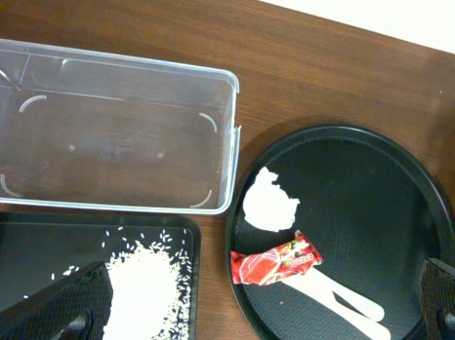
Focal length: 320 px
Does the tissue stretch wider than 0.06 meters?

Yes

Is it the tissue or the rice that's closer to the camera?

The rice

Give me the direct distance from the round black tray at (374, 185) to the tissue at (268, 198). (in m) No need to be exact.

0.18 meters

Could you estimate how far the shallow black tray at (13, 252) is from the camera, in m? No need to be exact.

0.39 meters

